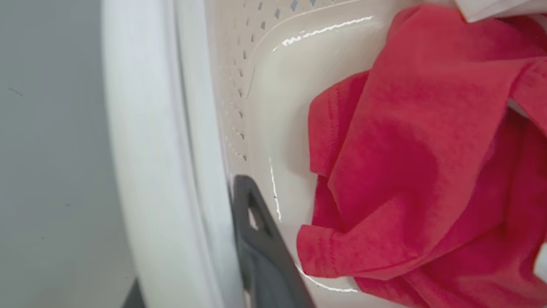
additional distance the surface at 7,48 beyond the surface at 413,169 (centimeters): 17.0
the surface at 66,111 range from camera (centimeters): 33.5
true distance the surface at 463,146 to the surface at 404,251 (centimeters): 5.0
